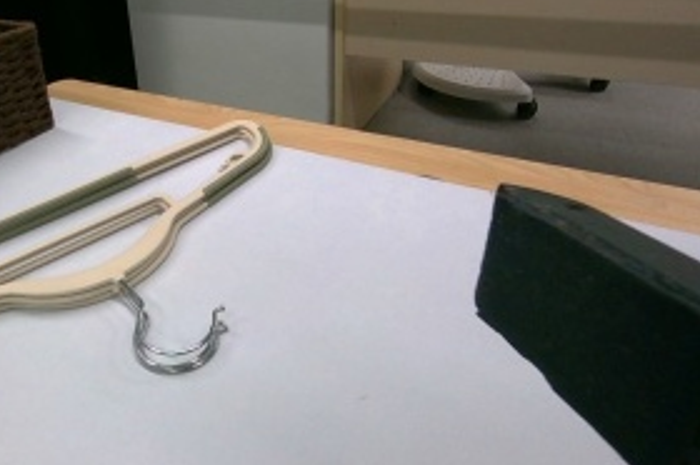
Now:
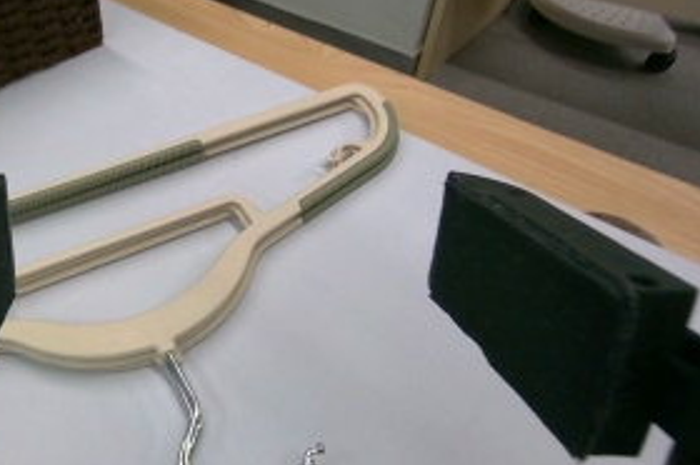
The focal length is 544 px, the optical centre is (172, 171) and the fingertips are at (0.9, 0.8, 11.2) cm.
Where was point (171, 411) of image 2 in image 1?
[127, 318]
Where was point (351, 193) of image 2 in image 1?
[242, 184]
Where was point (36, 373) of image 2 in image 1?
[33, 316]
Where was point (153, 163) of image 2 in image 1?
[99, 186]
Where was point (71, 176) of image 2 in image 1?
[39, 201]
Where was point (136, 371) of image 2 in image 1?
[101, 302]
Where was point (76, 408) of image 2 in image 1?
[62, 327]
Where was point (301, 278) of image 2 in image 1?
[209, 234]
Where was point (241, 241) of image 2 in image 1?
[164, 217]
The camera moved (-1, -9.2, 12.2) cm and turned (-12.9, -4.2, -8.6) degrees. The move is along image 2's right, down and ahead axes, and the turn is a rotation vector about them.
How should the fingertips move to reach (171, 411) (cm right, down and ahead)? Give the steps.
Match in image 1: (127, 318)
Lens distortion: small
With the camera's turn undone = (127, 318) rotated by (12.9, 4.2, 8.6) degrees = (156, 187)
Disparity in y = 187 - 411 = -224 px
Pixels from centre = 187 - 171 = 16 px
Depth = (focal length * move down - pixels from centre * move ahead) / disparity = (544 * (-9.2) - 16 * 12.2) / (-224) = (-5004.8 - 195.2) / (-224) = -5200 / (-224) = 23.2 cm
Right of the camera = (x - centre x) * depth / focal length = (171 - 172) * 23.2 / 544 = 0.0 cm
Down from the camera = (y - centre y) * depth / focal length = (411 - 171) * 23.2 / 544 = 10.2 cm
From the fingertips = (right, down, depth) - fingertips = (0.0, 10.2, 23.2) - (0.9, 0.8, 11.2) = (-0.9, 9.4, 12.0) cm
Between the fingers? no
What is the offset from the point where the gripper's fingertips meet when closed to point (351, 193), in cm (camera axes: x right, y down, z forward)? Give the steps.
Match in image 1: (242, 184)
Lens distortion: small
With the camera's turn undone = (242, 184) rotated by (12.9, 4.2, 8.6) degrees = (291, 74)
Disparity in y = 74 - 193 = -119 px
Pixels from centre = 74 - 171 = -97 px
Depth = (focal length * move down - pixels from centre * move ahead) / disparity = (544 * (-9.2) - (-97) * 12.2) / (-119) = (-5004.8 - (-1183.4)) / (-119) = -3821.4 / (-119) = 32.1 cm
Right of the camera = (x - centre x) * depth / focal length = (351 - 172) * 32.1 / 544 = 10.6 cm
Down from the camera = (y - centre y) * depth / focal length = (193 - 171) * 32.1 / 544 = 1.3 cm
From the fingertips = (right, down, depth) - fingertips = (10.6, 1.3, 32.1) - (0.9, 0.8, 11.2) = (9.7, 0.5, 20.9) cm
Between the fingers? no
